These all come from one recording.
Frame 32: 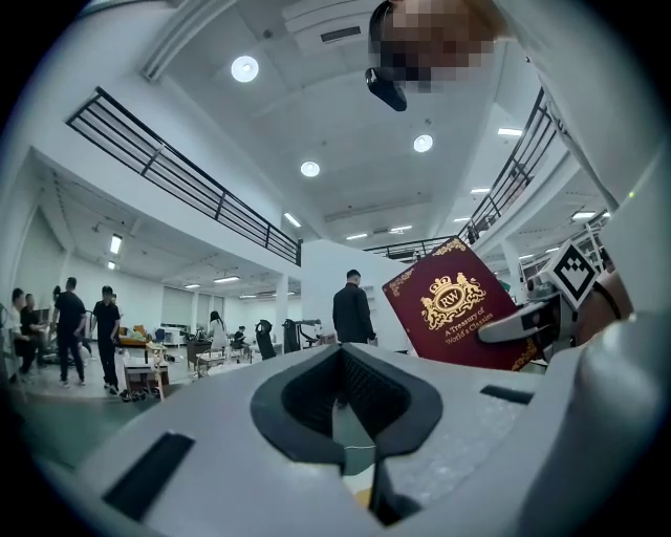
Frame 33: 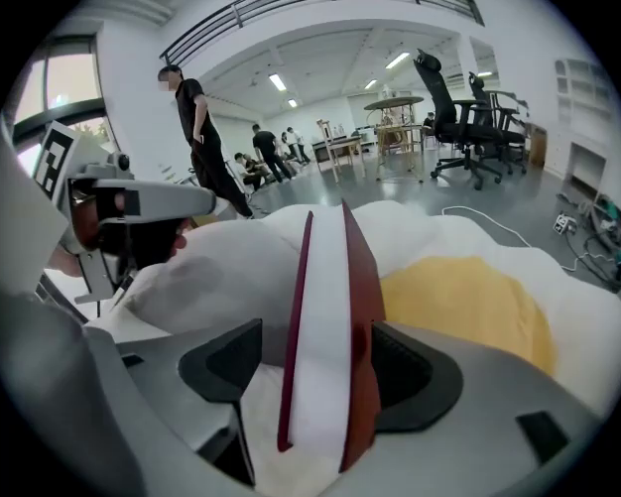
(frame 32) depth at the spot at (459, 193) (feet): 16.3
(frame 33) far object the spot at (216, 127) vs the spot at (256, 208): spot at (216, 127)
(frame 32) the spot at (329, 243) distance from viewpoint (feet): 16.5
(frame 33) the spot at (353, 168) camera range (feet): 6.4
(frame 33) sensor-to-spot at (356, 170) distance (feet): 6.0
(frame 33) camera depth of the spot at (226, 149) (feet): 10.4
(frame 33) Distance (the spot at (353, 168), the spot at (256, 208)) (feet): 4.8
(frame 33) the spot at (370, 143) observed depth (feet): 19.1
